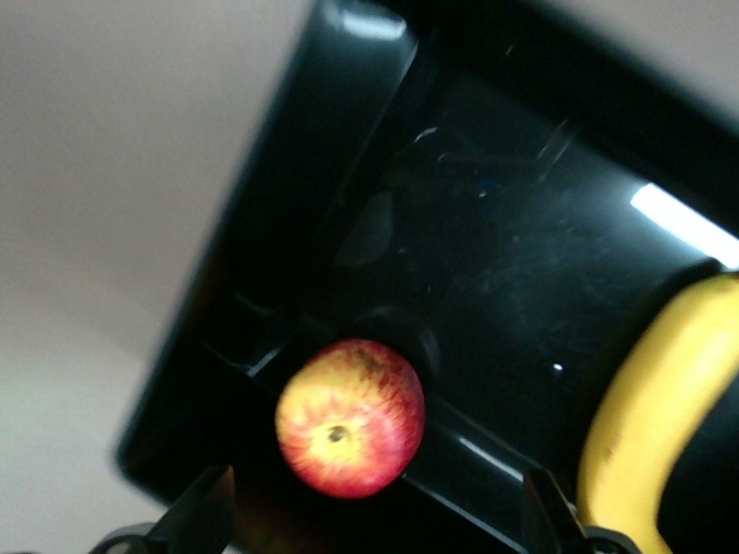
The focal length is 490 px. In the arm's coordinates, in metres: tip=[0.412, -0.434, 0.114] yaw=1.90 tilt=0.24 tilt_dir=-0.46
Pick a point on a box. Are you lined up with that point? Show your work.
Box: pixel (468, 278)
Where the gripper would land: (413, 400)
Gap right in the image ≈ 0.023 m
Gap up in the image ≈ 0.050 m
Image right, in the arm's axes = (cos(yaw), sin(yaw)) = (cos(1.90), sin(1.90)) = (-0.323, 0.946)
Image up, in the arm's axes = (-sin(yaw), cos(yaw)) = (-0.946, -0.323)
Move = gap right × image right + gap up × image up = 0.023 × (-0.323, 0.946) + 0.050 × (-0.946, -0.323) = (-0.055, 0.006) m
Goal = tip + move = (0.412, -0.434) + (-0.055, 0.006) = (0.357, -0.428) m
Distance to move = √((-0.055)² + 0.006²) = 0.055 m
Lined up (within 0.02 m)? 0.055 ≥ 0.02, so no
